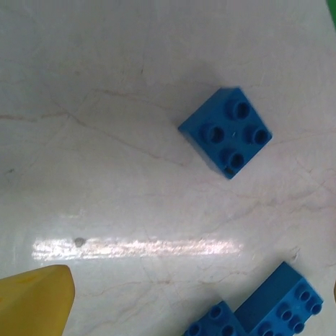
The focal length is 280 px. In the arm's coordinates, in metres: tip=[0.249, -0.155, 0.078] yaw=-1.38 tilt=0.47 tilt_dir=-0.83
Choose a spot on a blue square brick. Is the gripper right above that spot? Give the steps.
Blue square brick: at (225, 132)
Going straight down, the gripper lands at: (156, 218)
Error right in the picture ≈ 0.028 m
Error up in the picture ≈ 0.045 m
Picture right, in the arm's axes = (cos(yaw), sin(yaw)) = (cos(-1.38), sin(-1.38)) = (0.190, -0.982)
Picture up, in the arm's axes = (-sin(yaw), cos(yaw)) = (0.982, 0.190)
Move = error right * picture right + error up * picture up = 0.028 * (0.190, -0.982) + 0.045 * (0.982, 0.190) = (0.050, -0.019) m
Target = tip + move = (0.249, -0.155) + (0.050, -0.019) = (0.299, -0.174) m
Distance to move = sqrt(0.050^2 + (-0.019)^2) = 0.053 m
Lined up (within 0.02 m)? 0.053 >= 0.02, so no
